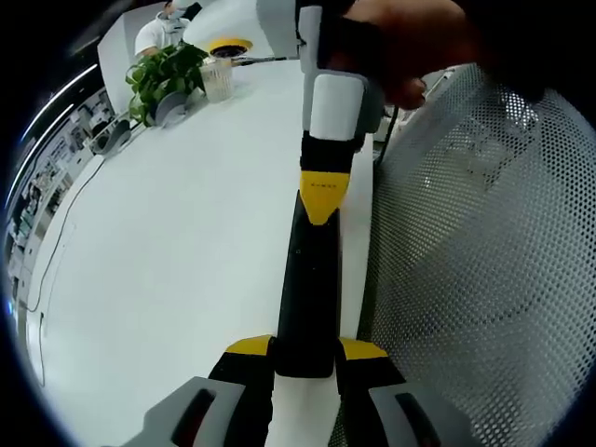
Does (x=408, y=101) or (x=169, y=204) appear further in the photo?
(x=169, y=204)

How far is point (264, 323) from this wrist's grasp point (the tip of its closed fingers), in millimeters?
31

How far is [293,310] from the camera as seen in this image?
0.121 metres

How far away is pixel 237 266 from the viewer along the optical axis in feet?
0.501

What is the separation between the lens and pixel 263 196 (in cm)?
19.2

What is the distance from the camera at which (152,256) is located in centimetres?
15.8

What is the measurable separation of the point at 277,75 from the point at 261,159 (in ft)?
1.905

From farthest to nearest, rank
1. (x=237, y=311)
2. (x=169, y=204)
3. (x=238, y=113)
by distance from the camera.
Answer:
1. (x=238, y=113)
2. (x=169, y=204)
3. (x=237, y=311)

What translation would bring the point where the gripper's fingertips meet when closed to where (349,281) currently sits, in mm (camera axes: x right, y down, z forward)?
(34, -18, 17)

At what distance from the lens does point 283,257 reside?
156 mm

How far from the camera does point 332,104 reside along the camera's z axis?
0.214ft

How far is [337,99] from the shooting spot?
0.207 ft

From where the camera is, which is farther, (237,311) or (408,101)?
(237,311)

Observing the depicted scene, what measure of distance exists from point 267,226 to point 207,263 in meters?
0.064

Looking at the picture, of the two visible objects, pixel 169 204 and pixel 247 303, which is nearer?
pixel 247 303

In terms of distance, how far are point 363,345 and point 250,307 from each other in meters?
0.086

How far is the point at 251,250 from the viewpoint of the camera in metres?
0.160

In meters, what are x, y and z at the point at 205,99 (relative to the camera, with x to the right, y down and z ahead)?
(-0.320, -0.435, 0.438)

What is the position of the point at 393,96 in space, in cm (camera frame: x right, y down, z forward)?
(4.7, -7.8, 8.0)

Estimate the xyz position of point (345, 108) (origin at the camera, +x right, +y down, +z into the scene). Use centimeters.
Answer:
(1.6, -5.3, 6.6)

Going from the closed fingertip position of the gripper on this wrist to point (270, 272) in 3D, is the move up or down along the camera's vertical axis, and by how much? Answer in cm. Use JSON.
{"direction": "up", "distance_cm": 2.4}

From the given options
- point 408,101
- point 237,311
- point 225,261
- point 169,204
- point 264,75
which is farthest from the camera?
point 264,75

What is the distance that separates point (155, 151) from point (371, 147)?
40.3 centimetres

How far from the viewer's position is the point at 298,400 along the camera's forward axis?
3.83 inches

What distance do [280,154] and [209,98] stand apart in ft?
1.264

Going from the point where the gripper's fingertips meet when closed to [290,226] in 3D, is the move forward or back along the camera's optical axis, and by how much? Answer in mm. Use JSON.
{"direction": "forward", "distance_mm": 48}

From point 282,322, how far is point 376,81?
0.465ft
